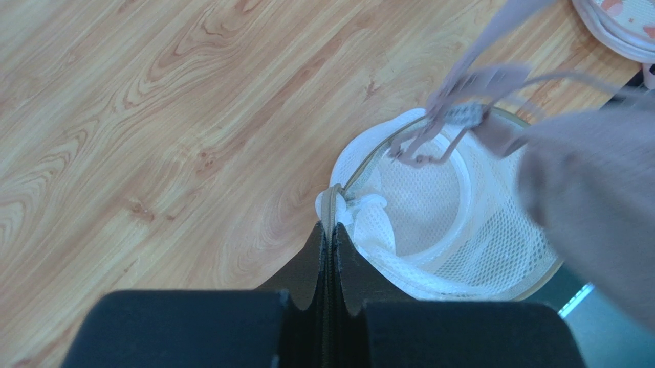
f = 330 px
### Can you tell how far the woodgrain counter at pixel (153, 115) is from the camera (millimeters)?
351 millimeters

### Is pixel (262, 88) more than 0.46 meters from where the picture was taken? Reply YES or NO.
NO

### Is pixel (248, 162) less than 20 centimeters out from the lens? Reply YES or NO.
NO

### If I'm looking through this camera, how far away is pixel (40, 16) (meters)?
0.335 meters

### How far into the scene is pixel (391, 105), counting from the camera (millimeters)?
368 millimeters

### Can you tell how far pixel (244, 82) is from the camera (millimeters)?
355 millimeters

